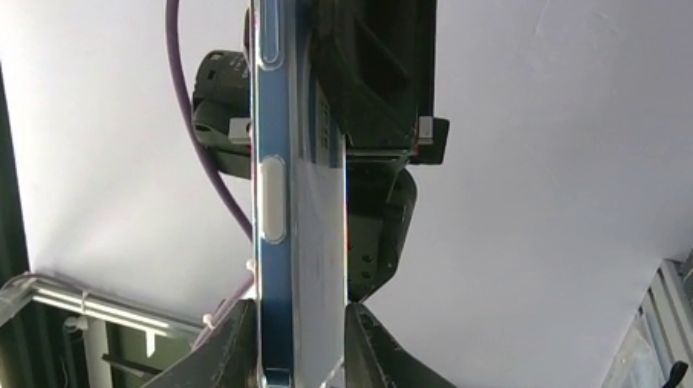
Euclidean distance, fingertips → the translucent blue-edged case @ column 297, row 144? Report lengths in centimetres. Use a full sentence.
From the end effector fingertips to the translucent blue-edged case it is 4.2 centimeters.

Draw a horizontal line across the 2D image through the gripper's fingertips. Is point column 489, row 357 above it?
No.

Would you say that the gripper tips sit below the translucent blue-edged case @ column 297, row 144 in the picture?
Yes.

